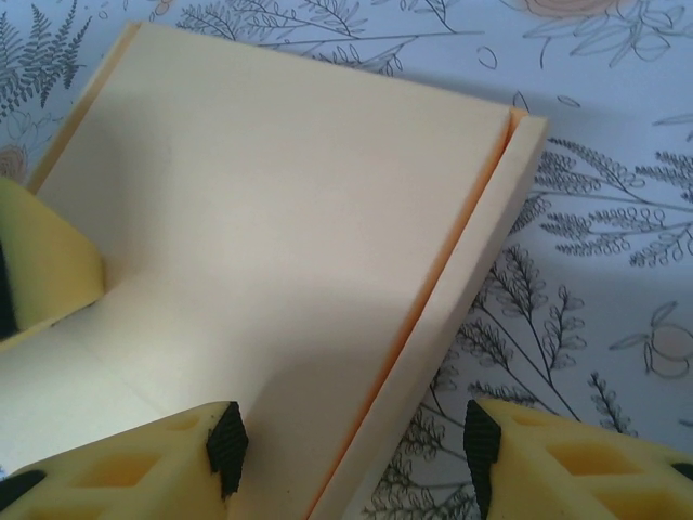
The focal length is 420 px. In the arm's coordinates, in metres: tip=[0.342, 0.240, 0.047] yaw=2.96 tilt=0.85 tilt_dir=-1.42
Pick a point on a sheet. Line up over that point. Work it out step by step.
Sheet: pixel (576, 330)
Spot straight below the gripper: (360, 420)
Error right in the image ≈ 0.051 m
Error up in the image ≈ 0.022 m
Image right, in the arm's axes = (cos(yaw), sin(yaw)) = (cos(2.96), sin(2.96)) = (-0.984, 0.181)
Image up, in the arm's axes = (-sin(yaw), cos(yaw)) = (-0.181, -0.984)
Move = error right · image right + error up · image up = 0.051 · (-0.984, 0.181) + 0.022 · (-0.181, -0.984) = (-0.054, -0.012) m
Goal = tip + move = (0.342, 0.240) + (-0.054, -0.012) = (0.288, 0.228) m
Length of the move = √((-0.054)² + (-0.012)²) = 0.055 m
Already lined up (within 0.02 m)? 0.055 ≥ 0.02, so no
